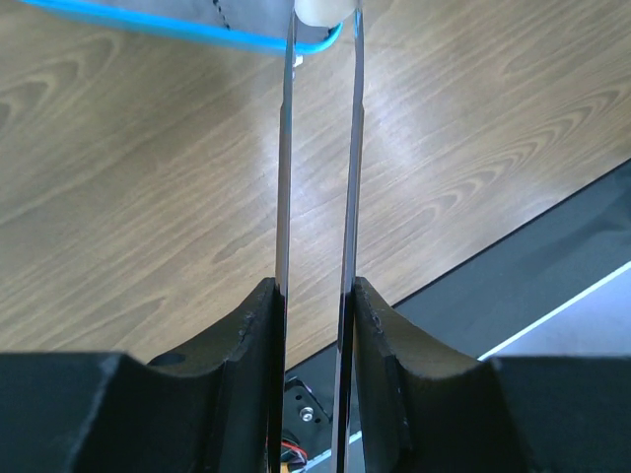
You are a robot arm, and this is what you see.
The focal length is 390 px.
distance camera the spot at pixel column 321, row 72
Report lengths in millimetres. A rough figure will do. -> 285 mm
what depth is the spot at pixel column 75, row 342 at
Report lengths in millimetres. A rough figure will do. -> 313 mm
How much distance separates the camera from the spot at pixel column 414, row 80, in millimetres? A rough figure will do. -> 304 mm
